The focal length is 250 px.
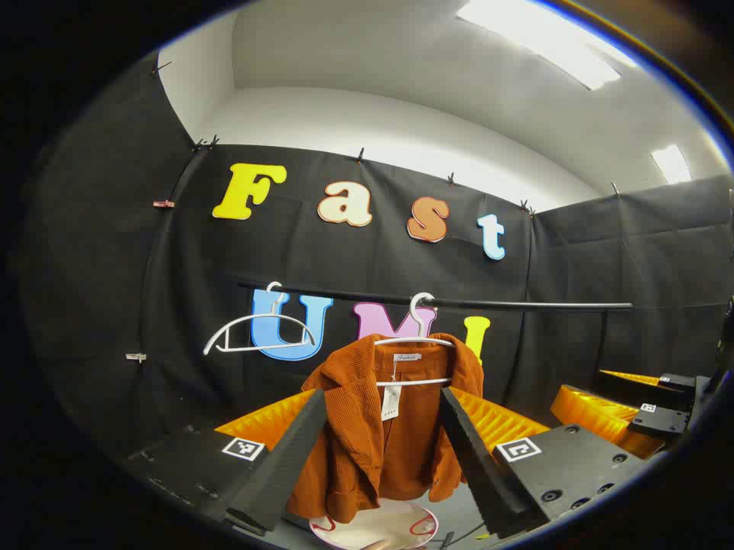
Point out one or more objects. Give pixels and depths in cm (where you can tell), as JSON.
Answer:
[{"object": "orange corduroy jacket", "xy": [354, 428], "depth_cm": 30.9}, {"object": "black rail", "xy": [530, 305]}, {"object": "empty white hanger", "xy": [258, 334]}, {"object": "white laundry hamper", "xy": [373, 528]}]

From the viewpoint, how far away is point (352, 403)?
0.33 meters

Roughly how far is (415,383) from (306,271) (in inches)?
26.49

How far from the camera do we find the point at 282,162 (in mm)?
1050

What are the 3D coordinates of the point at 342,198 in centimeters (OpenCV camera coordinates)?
(-11.5, -39.1, 104.5)

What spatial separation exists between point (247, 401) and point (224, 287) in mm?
523

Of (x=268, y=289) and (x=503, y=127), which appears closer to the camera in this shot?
(x=268, y=289)

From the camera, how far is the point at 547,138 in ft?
4.88

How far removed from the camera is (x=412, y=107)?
1729 millimetres

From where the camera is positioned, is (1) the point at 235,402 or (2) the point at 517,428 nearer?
(2) the point at 517,428

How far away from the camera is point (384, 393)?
38.4 centimetres

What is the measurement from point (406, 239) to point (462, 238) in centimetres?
27.7

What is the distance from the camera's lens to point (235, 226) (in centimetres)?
92.7

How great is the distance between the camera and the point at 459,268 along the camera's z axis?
1.02m

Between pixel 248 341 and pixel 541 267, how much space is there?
1272 millimetres

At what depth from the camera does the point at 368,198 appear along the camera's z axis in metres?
1.07

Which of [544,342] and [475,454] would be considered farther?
[544,342]

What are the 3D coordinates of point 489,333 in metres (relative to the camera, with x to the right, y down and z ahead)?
(0.533, 0.290, 0.943)
